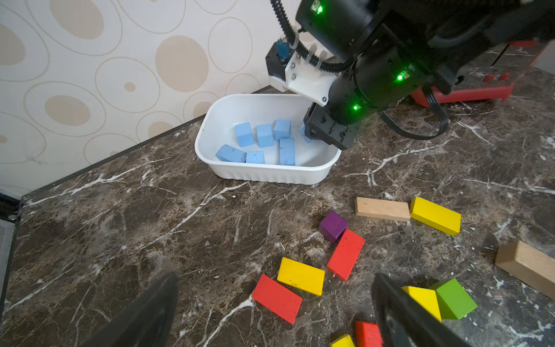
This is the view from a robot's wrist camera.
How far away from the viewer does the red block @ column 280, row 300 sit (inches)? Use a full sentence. From where the picture was taken, the red block @ column 280, row 300 is about 9.7 in away.
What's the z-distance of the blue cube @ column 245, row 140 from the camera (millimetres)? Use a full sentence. The estimated depth of the blue cube @ column 245, row 140 from the camera is 390 mm.
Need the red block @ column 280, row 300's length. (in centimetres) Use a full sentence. The longest measurement of the red block @ column 280, row 300 is around 5.9 cm.
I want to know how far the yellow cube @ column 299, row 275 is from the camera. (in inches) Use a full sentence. The yellow cube @ column 299, row 275 is at a depth of 10.2 in.
